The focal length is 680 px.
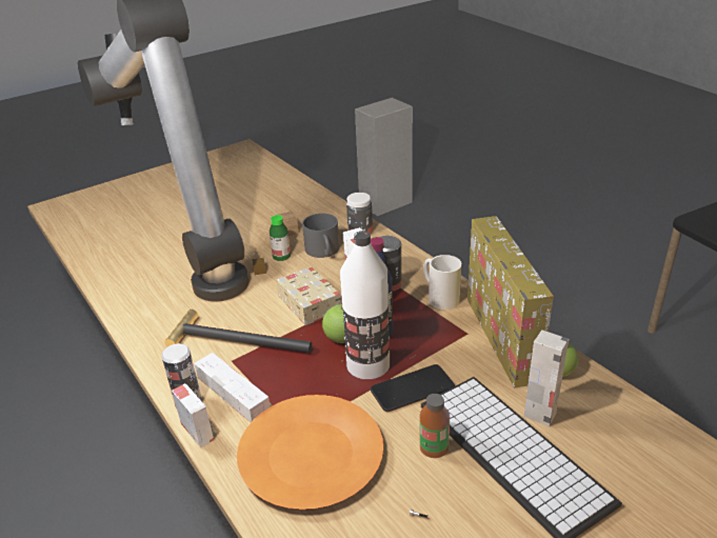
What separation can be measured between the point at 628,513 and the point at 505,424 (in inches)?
9.52

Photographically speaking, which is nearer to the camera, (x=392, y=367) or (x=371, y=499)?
(x=371, y=499)

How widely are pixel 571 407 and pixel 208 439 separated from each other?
2.213 ft

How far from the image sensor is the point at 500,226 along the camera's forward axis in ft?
4.640

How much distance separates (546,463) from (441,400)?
208 mm

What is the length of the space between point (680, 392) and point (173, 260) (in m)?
1.656

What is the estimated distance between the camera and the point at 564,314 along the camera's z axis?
258.9 cm

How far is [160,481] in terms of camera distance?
6.583 feet

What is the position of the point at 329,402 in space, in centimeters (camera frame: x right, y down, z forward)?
(-5.6, 25.4, 128.6)

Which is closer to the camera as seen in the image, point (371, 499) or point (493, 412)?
point (371, 499)

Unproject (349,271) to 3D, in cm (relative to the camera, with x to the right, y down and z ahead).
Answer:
(-1.7, 0.4, 123.9)

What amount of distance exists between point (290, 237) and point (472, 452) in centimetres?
86.1

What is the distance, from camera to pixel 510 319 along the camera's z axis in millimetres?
1291

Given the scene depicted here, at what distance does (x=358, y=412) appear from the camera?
1.260 metres

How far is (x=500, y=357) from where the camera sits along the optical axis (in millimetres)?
1378

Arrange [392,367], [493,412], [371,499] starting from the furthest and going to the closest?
[392,367]
[493,412]
[371,499]

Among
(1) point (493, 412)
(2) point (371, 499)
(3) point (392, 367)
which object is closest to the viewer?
(2) point (371, 499)

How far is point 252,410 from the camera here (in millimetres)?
1255

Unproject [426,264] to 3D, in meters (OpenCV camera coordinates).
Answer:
(0.158, -0.009, 1.571)

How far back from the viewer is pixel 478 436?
3.943ft

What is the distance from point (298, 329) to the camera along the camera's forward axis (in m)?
1.503

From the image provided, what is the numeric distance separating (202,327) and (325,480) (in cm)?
49.4
